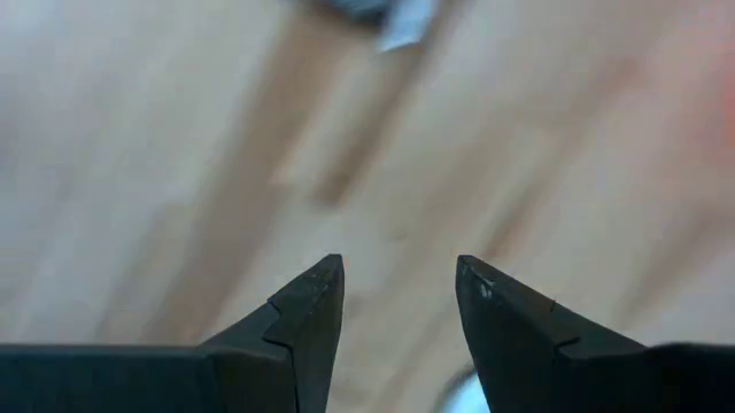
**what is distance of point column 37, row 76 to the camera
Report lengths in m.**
About 0.235 m from the camera.

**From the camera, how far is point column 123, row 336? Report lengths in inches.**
It's 10.3 in away.

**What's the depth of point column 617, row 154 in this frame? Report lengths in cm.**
Maybe 23.0 cm.

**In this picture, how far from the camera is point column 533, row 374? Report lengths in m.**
The camera is 0.066 m from point column 533, row 374.

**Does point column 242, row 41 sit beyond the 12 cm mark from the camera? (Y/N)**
Y

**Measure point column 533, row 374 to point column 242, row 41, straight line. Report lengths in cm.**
23.4 cm

